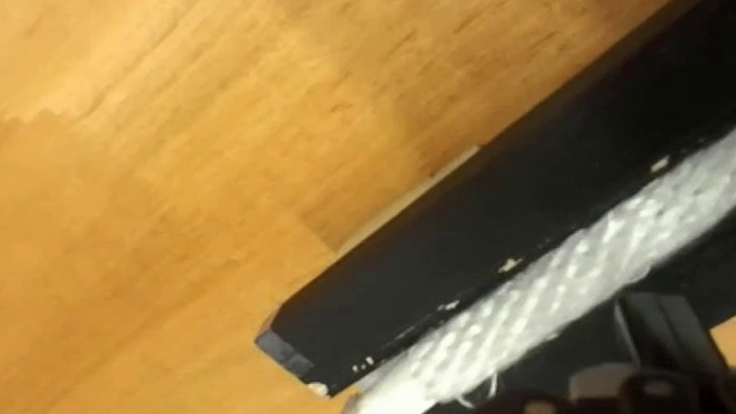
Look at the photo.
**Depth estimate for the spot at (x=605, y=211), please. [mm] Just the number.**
182

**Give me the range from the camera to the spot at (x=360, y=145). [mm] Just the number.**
261

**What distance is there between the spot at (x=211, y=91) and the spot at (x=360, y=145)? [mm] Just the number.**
46

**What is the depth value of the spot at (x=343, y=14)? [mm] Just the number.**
241

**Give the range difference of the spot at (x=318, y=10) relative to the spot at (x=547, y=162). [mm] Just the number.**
61

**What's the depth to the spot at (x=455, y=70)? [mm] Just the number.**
240

